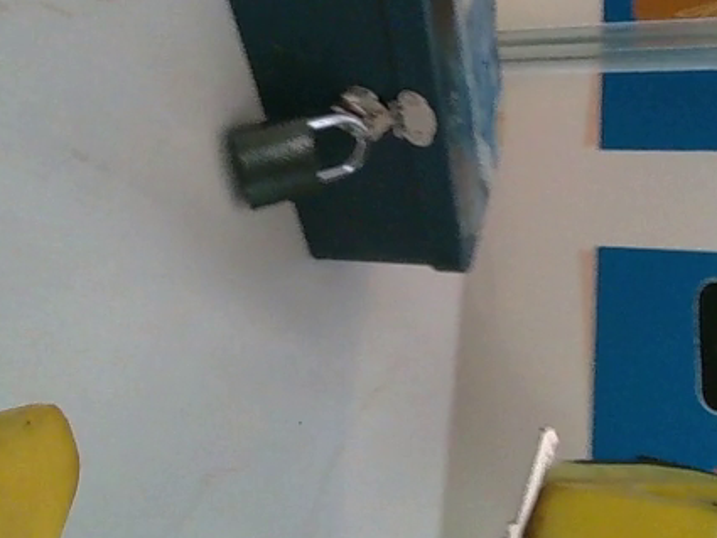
Q: Which edge should a side-to-side scan start from, left or right, if the padlock seen at (282, 159) is meant to come after the silvery clasp seen at (390, 117)?
A: Right
Q: Would pulling the padlock seen at (282, 159) toward the silvery clasp seen at (390, 117) mean dragging it to the right in the image?
A: Yes
